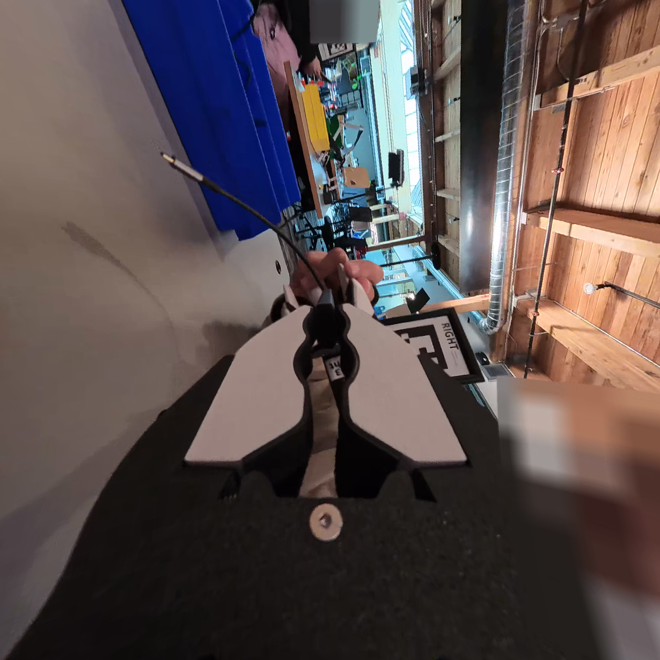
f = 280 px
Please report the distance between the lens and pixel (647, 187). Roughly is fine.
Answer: 98 inches or so.
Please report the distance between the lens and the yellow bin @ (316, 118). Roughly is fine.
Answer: 64 inches or so.
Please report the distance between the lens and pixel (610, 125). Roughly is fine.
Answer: 107 inches or so.
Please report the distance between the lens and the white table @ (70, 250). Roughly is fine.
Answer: 8 inches or so.
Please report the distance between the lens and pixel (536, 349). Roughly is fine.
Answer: 176 inches or so.
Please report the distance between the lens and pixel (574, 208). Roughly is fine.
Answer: 132 inches or so.
